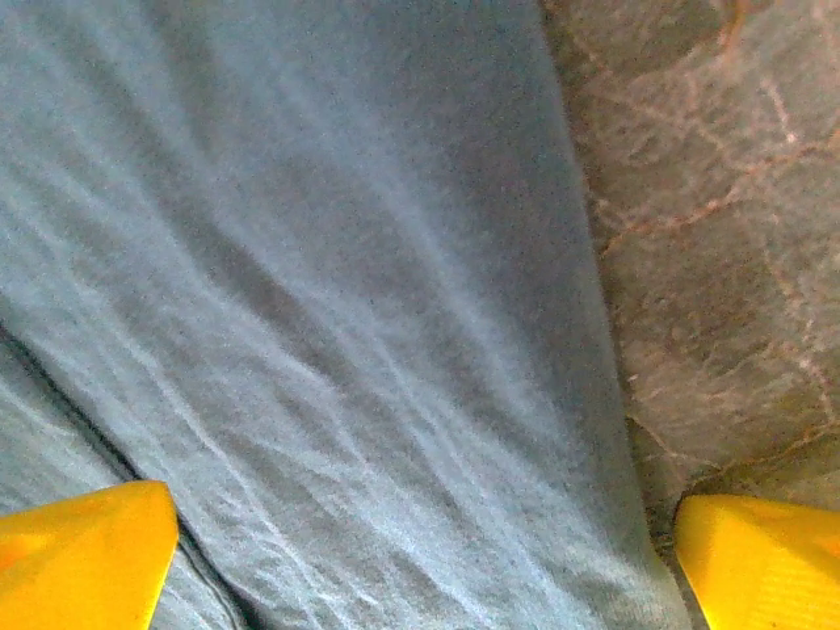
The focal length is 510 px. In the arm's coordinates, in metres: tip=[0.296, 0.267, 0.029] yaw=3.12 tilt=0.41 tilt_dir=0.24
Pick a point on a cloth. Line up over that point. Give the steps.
Cloth: at (302, 295)
Where the gripper would land: (446, 465)
Error right in the picture ~ -0.029 m
Error up in the picture ~ 0.032 m
Picture right, in the arm's axes = (cos(yaw), sin(yaw)) = (cos(3.12), sin(3.12)) = (-1.000, 0.022)
Picture up, in the arm's axes = (-sin(yaw), cos(yaw)) = (-0.022, -1.000)
Move = error right * picture right + error up * picture up = -0.029 * (-1.000, 0.022) + 0.032 * (-0.022, -1.000) = (0.028, -0.033) m
New position = tip + move = (0.296, 0.267) + (0.028, -0.033) = (0.324, 0.234) m
Length of the move = sqrt(0.028**2 + (-0.033)**2) = 0.043 m
Lined up to begin with (within 0.02 m)? 0.043 >= 0.02, so no
